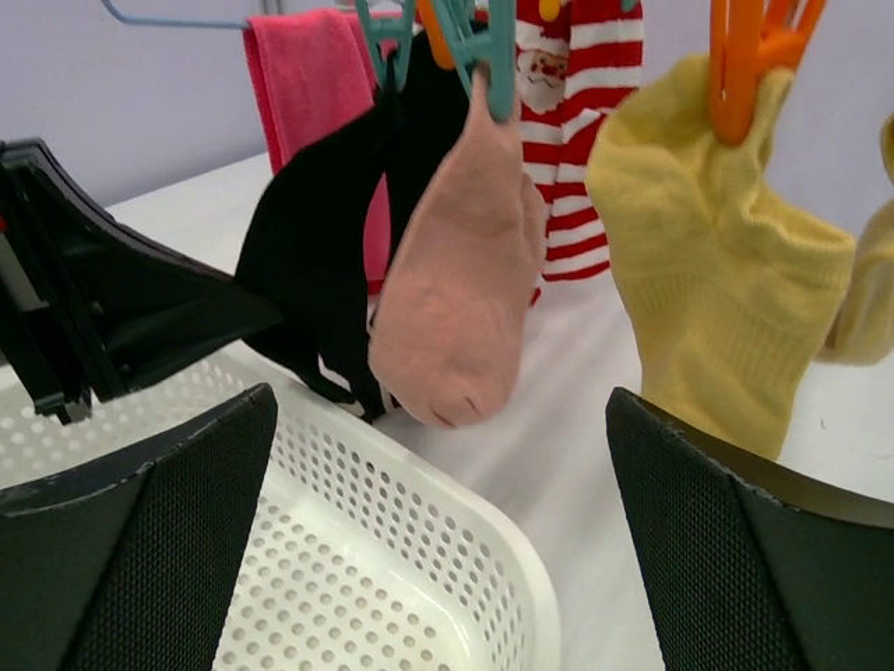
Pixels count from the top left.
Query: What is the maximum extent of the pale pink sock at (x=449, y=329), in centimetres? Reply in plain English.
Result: The longest visible dimension of the pale pink sock at (x=449, y=329) is 12.8 cm.
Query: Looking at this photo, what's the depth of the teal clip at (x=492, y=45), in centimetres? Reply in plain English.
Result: The estimated depth of the teal clip at (x=492, y=45) from the camera is 18.4 cm.
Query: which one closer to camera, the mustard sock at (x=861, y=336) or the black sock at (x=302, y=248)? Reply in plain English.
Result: Between the mustard sock at (x=861, y=336) and the black sock at (x=302, y=248), the one more in the foreground is the mustard sock.
